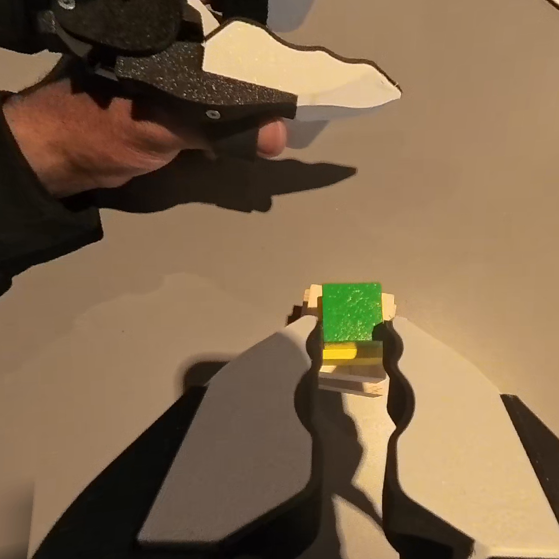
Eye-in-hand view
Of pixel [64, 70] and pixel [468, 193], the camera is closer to pixel [64, 70].
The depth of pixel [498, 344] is 9.8 inches.
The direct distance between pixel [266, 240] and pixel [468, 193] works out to 5.8 inches.
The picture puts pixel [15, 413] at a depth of 10.8 inches.
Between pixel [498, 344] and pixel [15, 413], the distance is 12.2 inches.
